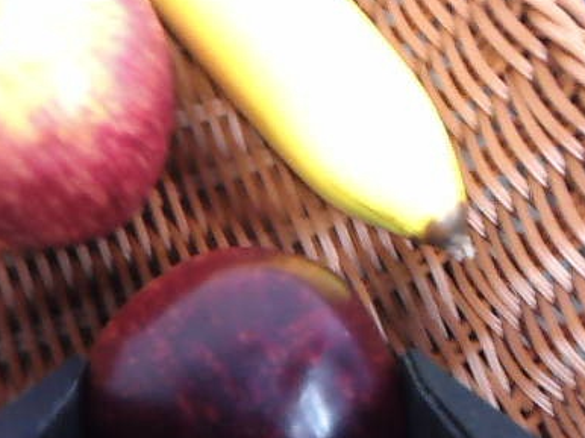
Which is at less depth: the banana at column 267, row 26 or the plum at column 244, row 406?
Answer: plum
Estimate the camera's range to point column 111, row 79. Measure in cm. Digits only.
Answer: 13.1
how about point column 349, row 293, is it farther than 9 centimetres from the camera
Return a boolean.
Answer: True
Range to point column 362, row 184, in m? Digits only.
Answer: 0.151
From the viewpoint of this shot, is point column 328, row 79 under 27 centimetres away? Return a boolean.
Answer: True
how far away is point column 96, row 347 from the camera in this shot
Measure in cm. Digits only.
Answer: 11.5
